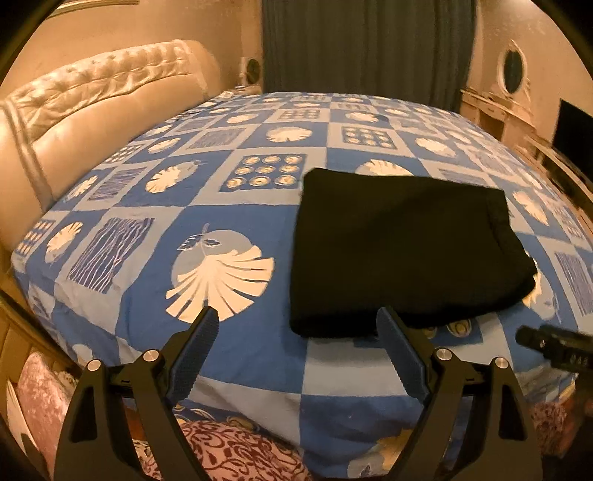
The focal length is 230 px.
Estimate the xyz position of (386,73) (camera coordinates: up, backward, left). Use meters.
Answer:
(2.211, -2.053, -1.129)

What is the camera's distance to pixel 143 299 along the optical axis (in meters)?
0.230

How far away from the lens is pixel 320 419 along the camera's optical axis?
14.9 cm

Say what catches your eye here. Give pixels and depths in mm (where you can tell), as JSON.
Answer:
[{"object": "black pants", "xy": [404, 251], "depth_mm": 210}, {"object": "dark screen", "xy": [572, 129]}, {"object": "blue patterned bed sheet", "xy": [229, 218], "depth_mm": 331}, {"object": "padded beige headboard", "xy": [92, 111]}, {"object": "oval mirror", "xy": [513, 72]}]

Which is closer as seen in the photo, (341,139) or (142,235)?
(142,235)

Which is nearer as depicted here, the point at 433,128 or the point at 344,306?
the point at 344,306

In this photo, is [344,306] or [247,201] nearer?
[344,306]

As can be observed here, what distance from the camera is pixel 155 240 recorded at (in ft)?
0.995

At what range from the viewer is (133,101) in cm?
73.1

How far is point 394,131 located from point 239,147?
20.14 inches

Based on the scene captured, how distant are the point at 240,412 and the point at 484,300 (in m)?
0.254

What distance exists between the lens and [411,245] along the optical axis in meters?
0.216

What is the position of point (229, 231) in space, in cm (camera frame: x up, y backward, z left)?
(2.6, -30.9, 9.3)

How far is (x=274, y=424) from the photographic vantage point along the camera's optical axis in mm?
150

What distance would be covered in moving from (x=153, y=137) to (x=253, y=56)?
7.690 feet

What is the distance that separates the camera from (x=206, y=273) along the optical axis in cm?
25.6

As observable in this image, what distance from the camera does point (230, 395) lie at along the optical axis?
0.164 meters

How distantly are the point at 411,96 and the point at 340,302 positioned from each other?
322.6cm
